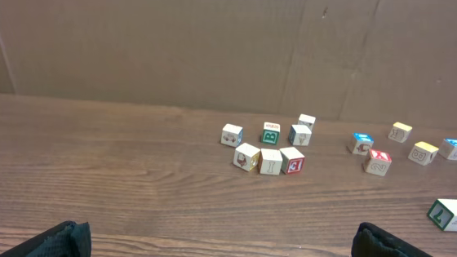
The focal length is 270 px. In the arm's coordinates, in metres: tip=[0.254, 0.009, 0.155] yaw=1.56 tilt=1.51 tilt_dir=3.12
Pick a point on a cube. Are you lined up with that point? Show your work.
Cube: at (449, 214)
Where the gripper would land if lowered straight down: below the picture
Offset right in the picture ≈ 0.318 m
Offset up in the picture ≈ 0.179 m
Picture right, in the arm's axes = (cos(yaw), sin(yaw)) = (cos(1.56), sin(1.56)) = (0.011, 1.000)
Picture up, in the arm's axes = (-sin(yaw), cos(yaw)) = (-1.000, 0.011)
Move = offset right × picture right + offset up × picture up = 0.318 × (0.011, 1.000) + 0.179 × (-1.000, 0.011) = (-0.176, 0.320) m
New position = tip + move = (0.254, 0.009) + (-0.176, 0.320) = (0.078, 0.329) m
Length of the move = √((-0.176)² + 0.320²) = 0.365 m
Lined up (within 0.02 m)? 0.365 ≥ 0.02, so no
